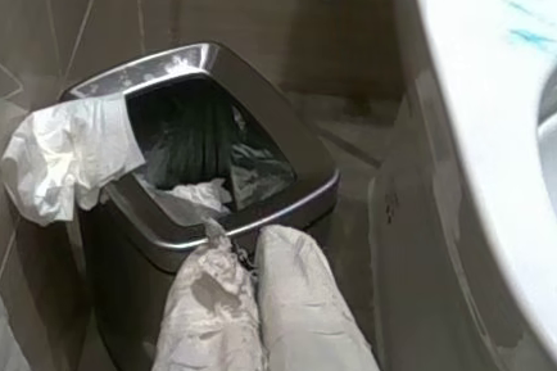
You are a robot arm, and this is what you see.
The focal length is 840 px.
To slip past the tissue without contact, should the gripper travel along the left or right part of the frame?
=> right
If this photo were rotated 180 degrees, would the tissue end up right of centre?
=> yes
